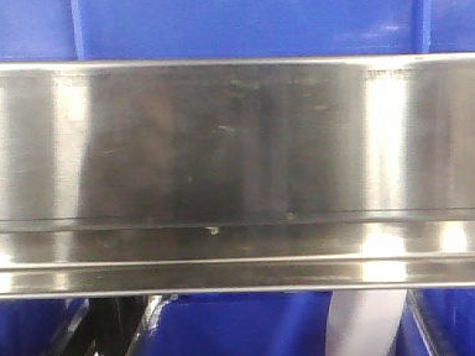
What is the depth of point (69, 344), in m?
1.072
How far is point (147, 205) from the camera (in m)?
0.250
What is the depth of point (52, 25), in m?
0.247
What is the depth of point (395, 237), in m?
0.287
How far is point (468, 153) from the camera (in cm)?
24.8
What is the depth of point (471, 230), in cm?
29.0
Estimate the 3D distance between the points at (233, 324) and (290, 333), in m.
0.082
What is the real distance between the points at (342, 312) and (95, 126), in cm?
65.7
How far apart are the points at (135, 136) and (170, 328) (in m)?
0.659
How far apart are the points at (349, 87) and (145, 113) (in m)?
0.081
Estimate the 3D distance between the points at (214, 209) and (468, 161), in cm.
10.6
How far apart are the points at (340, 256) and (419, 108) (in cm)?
8.6
